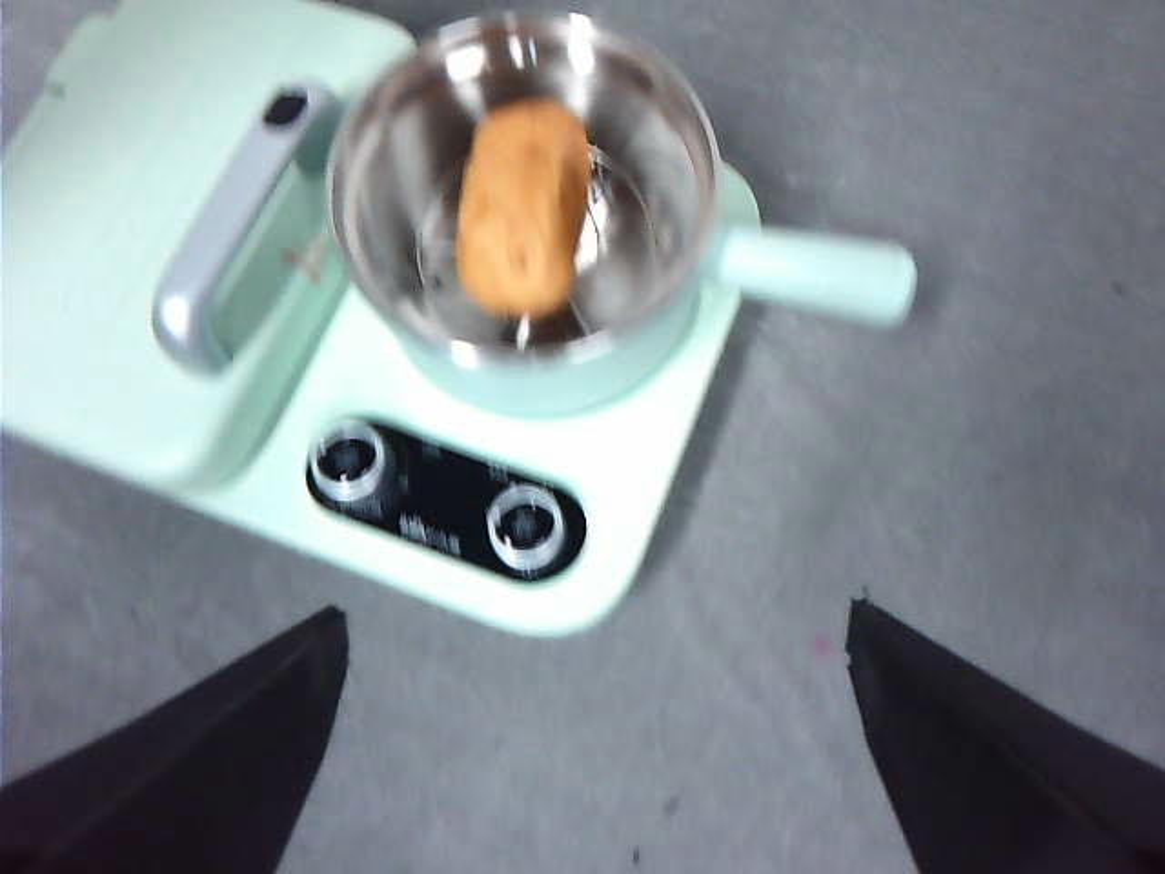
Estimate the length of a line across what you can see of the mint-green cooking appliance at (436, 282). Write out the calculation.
Real span ≈ 36.1 cm
Edges: (26, 118), (705, 390)
Apparent span = √((705 − 26)² + (390 − 118)²) = 731 px
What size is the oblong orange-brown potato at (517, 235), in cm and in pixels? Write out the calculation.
Real span ≈ 9.1 cm
Edges: (507, 316), (536, 98)
Apparent span = √((536 − 507)² + (316 − 98)²) = 220 px
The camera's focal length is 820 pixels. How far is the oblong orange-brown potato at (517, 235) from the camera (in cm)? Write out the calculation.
Depth = focal length × real span / apparent span = 820 × 9.1 / 220 = 33.9 cm
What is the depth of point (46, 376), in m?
0.361
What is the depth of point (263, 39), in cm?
40.2
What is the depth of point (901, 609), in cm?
41.1
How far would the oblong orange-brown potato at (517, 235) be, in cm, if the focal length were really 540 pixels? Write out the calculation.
Depth = focal length × real span / apparent span = 540 × 9.1 / 220 = 22.3 cm
